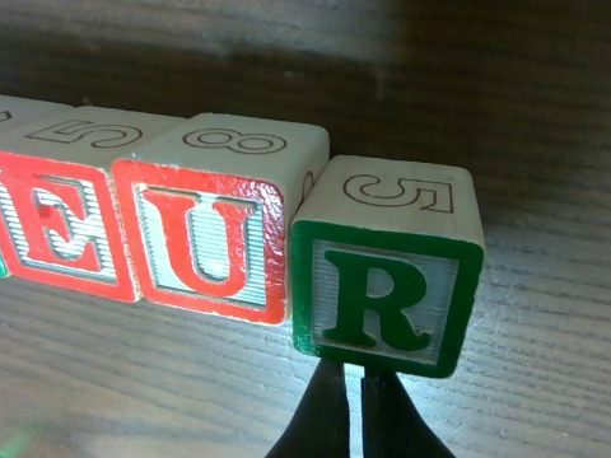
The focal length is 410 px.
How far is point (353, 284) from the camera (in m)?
0.067
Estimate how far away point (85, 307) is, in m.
0.133
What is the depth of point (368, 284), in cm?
6.6
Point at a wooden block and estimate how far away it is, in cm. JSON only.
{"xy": [37, 167], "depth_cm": 7.0}
